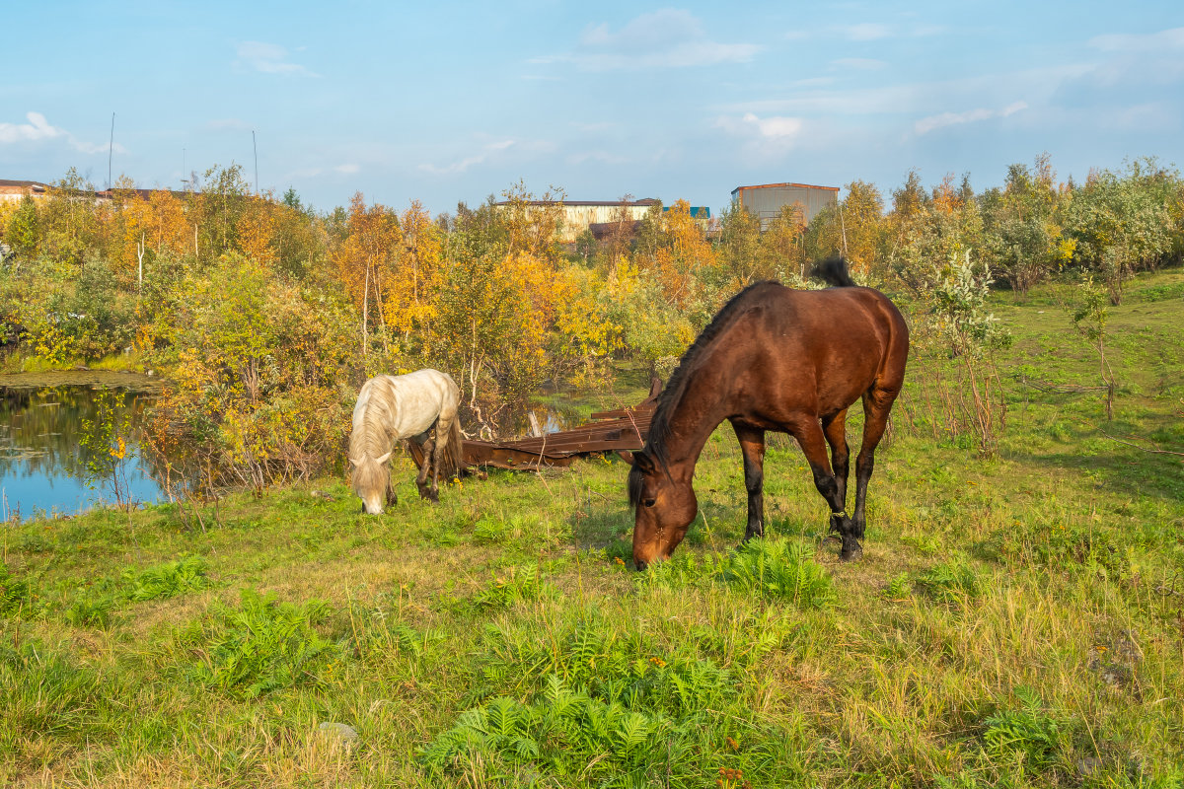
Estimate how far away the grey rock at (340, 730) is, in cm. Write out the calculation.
Edges: (319, 723), (358, 737)
Actual size ~ 20.2 cm
Size in the image = sqrt((358 - 319)**2 + (737 - 723)**2) = 41 px
Focal length ~ 680 px
Depth = focal length * actual size / size in the image = 680 * 20.2 / 41 = 335.0 cm
